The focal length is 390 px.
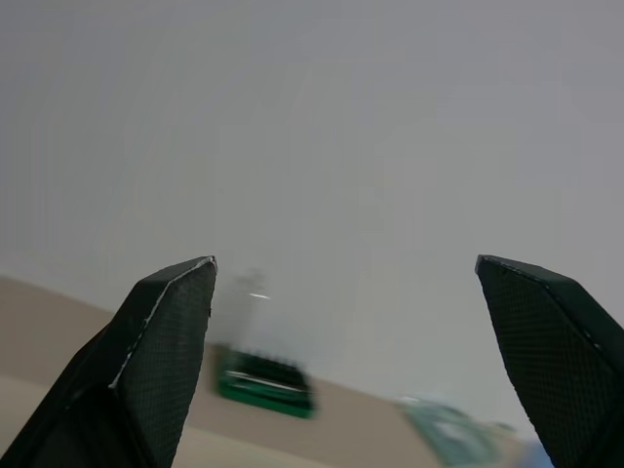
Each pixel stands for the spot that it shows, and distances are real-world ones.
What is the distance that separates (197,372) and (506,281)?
0.074m

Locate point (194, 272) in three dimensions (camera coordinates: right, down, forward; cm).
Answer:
(-2.7, 0.8, 8.7)

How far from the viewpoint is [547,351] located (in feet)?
0.240

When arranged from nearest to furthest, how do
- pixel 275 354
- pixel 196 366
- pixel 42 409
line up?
pixel 42 409
pixel 196 366
pixel 275 354

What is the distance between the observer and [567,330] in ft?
0.219

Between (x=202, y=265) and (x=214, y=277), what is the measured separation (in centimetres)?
1.0

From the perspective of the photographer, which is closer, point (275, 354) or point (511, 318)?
point (511, 318)

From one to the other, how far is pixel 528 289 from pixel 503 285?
0.011 meters

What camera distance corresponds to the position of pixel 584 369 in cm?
6.3

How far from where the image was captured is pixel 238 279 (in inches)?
24.62

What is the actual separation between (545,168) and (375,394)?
1.831ft

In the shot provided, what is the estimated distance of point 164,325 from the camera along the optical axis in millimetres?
70

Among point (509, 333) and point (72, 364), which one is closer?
point (72, 364)

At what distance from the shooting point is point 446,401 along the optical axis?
0.793 meters

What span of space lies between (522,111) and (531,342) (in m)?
0.794

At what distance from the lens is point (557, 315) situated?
70mm

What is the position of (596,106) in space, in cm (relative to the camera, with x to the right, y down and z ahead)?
(56.0, -25.6, 75.1)

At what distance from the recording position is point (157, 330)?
0.067 m

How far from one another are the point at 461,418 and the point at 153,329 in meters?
0.820

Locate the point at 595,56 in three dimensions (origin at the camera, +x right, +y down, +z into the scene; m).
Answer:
(0.550, -0.352, 0.740)

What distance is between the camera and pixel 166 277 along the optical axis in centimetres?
7.8

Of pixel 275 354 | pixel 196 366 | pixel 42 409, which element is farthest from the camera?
pixel 275 354
